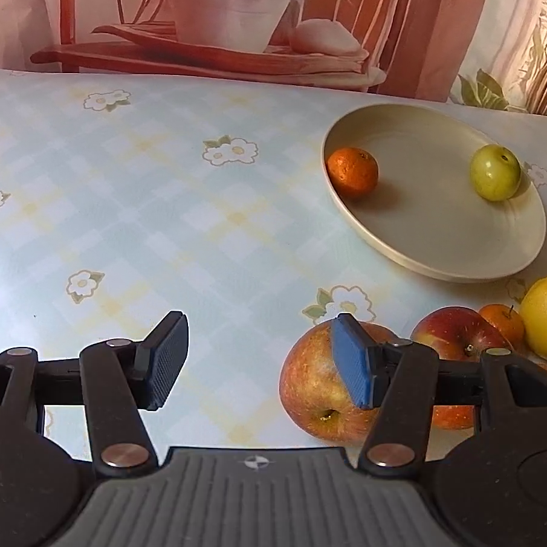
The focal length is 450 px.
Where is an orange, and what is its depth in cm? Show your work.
Pixel: (352, 167)
Endpoints: (343, 147), (363, 195)
Size in pixels = sqrt((363 - 343)^2 + (195 - 147)^2) = 52 px
Real size: about 3.7 cm
Depth = focal length * real size / size in pixels = 450 * 3.7 / 52 = 32.0 cm
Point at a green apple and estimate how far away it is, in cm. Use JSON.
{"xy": [496, 170], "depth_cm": 32.9}
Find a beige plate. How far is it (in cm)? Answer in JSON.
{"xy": [425, 216], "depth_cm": 33.2}
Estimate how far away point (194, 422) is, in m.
0.219
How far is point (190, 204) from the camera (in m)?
0.322
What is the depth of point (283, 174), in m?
0.354
